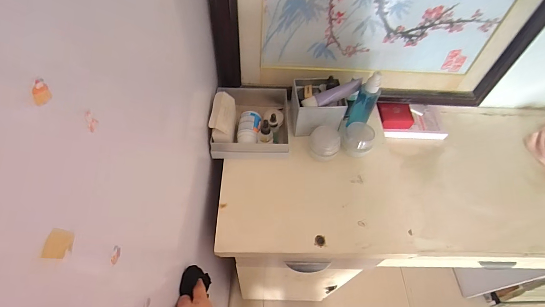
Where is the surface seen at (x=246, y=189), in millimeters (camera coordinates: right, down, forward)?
(-55, 76, 611)

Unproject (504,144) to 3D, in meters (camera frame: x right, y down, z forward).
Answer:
(0.647, -0.026, 0.803)

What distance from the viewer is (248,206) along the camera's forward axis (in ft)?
1.922

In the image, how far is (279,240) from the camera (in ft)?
1.801

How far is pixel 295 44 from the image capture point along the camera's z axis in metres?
0.618

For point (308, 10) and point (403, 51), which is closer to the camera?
point (308, 10)

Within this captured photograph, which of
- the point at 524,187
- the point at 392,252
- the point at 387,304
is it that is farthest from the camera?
the point at 387,304

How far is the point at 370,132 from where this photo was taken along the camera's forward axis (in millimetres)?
628

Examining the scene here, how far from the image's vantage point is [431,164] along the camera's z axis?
28.91 inches

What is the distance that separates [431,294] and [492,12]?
3.910 ft

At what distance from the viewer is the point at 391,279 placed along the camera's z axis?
3.986 feet

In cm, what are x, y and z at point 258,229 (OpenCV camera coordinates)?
(-2.7, 14.7, 55.8)

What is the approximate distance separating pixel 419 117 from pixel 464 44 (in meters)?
0.215

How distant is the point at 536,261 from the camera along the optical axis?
0.905 metres

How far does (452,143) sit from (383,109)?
21.5cm

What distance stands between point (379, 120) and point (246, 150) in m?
0.345

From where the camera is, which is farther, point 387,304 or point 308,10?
point 387,304

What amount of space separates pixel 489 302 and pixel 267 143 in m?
1.262

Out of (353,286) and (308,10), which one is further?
(353,286)

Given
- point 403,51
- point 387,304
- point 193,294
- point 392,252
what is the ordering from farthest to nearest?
point 387,304 > point 403,51 > point 392,252 > point 193,294

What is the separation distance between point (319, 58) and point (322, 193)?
0.300m

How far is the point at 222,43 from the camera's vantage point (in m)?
0.614

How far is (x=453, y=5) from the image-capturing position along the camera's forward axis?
0.551 metres
